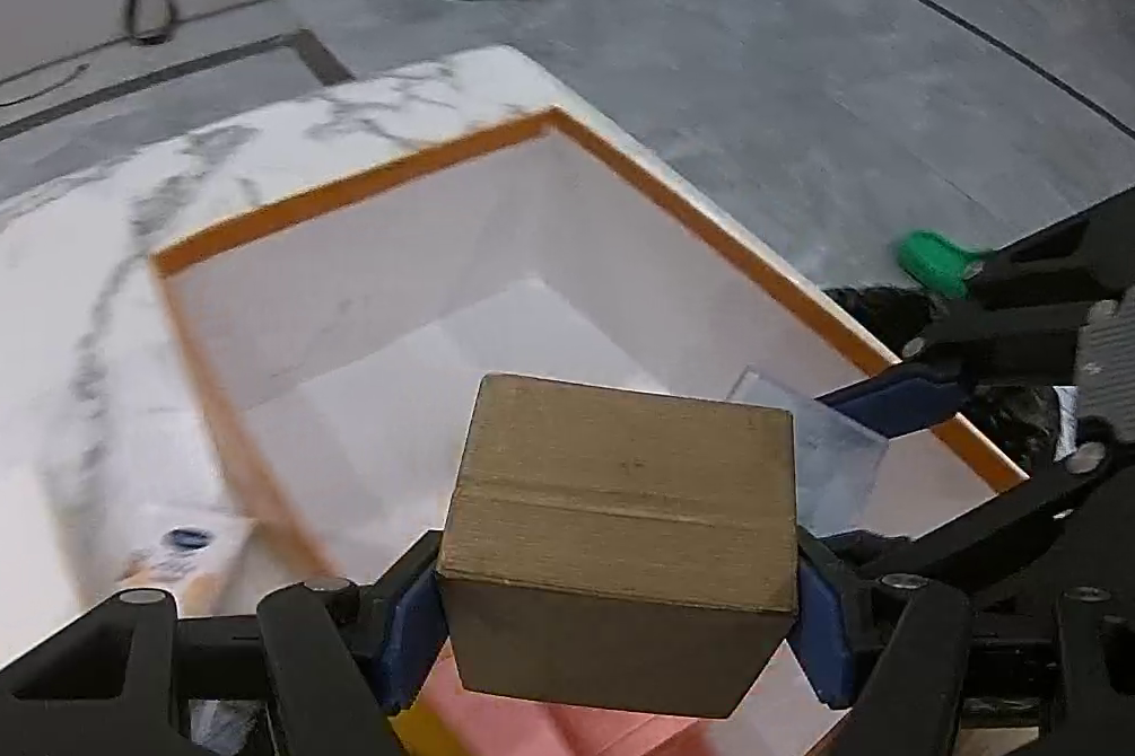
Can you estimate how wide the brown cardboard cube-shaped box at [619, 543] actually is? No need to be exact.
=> 54 mm
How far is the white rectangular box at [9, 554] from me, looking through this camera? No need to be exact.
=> 265 mm
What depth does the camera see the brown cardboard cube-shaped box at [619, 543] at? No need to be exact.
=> 125 mm
